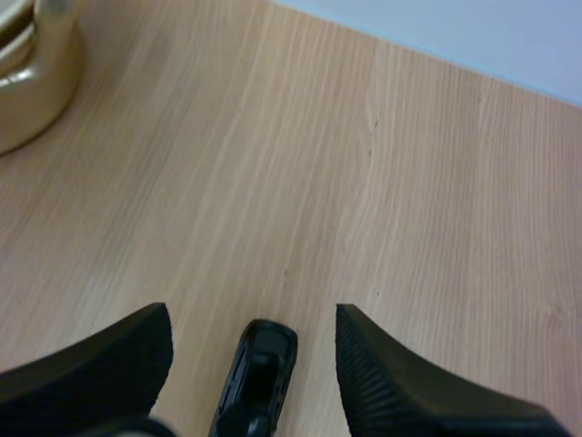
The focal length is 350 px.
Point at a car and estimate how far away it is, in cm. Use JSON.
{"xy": [256, 373], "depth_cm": 15.2}
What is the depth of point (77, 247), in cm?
17.9
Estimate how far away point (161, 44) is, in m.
0.224
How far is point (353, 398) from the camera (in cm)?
9.7
